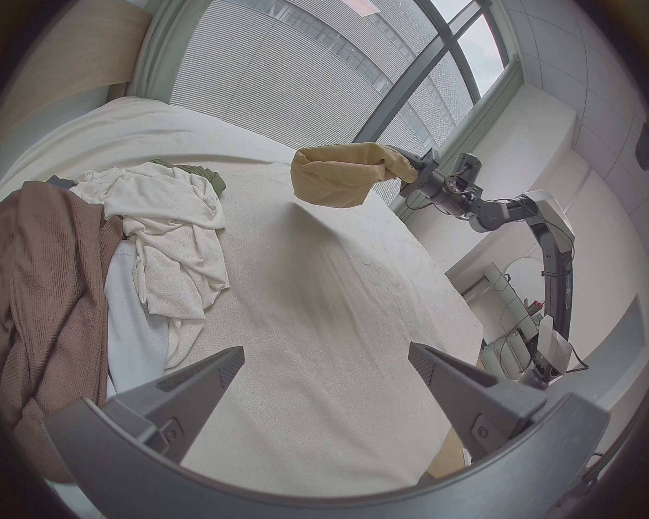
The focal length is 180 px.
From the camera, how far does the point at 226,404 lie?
5.02 inches

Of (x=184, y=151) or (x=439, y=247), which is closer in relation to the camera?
(x=184, y=151)

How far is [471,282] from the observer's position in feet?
6.448

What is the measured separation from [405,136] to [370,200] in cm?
84.6

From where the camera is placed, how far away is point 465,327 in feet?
2.034

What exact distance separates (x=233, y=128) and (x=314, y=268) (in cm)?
84.9

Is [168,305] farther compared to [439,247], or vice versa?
[439,247]

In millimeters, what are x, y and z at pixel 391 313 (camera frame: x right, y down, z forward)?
(154, 125, 385)

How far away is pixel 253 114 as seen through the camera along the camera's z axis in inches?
34.16

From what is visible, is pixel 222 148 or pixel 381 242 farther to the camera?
pixel 381 242

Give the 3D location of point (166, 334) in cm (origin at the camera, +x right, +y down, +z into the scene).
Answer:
(-15.5, 7.4, 12.8)

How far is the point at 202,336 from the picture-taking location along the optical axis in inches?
6.27

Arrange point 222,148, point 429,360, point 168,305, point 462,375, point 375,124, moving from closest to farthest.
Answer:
point 462,375 < point 429,360 < point 168,305 < point 222,148 < point 375,124

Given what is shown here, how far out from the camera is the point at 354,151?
0.274m

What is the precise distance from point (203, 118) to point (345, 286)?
987 millimetres

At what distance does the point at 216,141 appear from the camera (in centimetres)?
46.6

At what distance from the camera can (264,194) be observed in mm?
417

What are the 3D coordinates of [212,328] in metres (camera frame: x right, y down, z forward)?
(-0.127, 0.078, 0.172)

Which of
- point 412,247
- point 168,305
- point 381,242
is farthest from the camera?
point 412,247

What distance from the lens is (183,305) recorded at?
0.488ft

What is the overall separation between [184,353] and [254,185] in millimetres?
404

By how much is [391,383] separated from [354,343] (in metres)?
0.098

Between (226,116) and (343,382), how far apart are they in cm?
134.6
